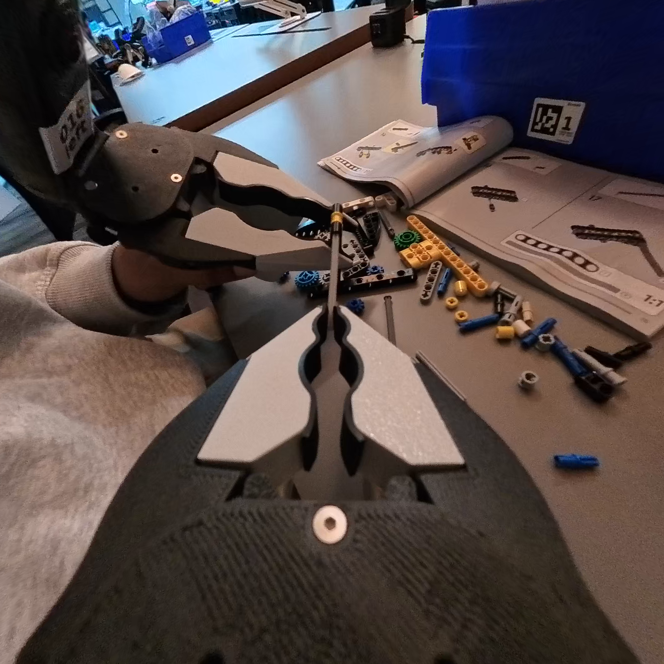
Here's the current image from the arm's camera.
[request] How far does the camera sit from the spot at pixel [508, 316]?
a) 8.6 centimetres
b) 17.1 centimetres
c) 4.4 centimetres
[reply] b)
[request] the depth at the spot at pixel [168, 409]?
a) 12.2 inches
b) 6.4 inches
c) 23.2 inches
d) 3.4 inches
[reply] b)
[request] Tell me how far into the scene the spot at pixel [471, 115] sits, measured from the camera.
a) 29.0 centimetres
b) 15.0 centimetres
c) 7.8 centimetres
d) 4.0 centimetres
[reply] a)
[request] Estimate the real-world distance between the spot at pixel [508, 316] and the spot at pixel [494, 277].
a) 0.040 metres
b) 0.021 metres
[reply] a)
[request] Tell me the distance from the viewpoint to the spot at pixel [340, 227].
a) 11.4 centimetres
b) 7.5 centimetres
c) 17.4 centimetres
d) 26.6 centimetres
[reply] c)
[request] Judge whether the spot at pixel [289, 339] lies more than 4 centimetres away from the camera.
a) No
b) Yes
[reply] b)
